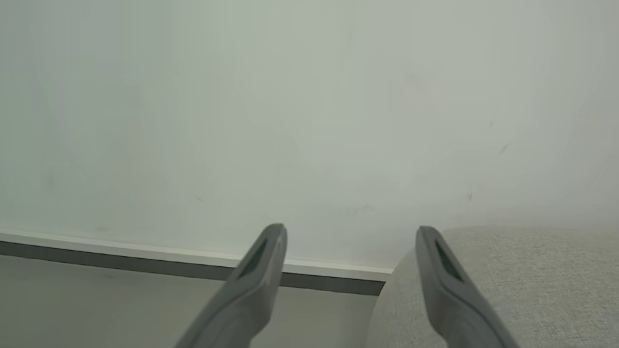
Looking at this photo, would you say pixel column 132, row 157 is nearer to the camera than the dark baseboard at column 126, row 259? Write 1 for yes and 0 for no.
1
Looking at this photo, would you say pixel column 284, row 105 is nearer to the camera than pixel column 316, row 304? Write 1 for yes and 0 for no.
1
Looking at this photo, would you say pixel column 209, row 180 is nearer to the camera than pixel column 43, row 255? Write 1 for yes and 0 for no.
1
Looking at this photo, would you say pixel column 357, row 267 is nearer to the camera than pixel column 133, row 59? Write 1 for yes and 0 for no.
0
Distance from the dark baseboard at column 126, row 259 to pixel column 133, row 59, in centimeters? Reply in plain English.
The Euclidean distance from pixel column 133, row 59 to the dark baseboard at column 126, row 259 measures 40.2 cm.
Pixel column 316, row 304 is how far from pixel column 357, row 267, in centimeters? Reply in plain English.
Going straight from pixel column 357, row 267 to pixel column 316, row 304 covers 11.1 cm.
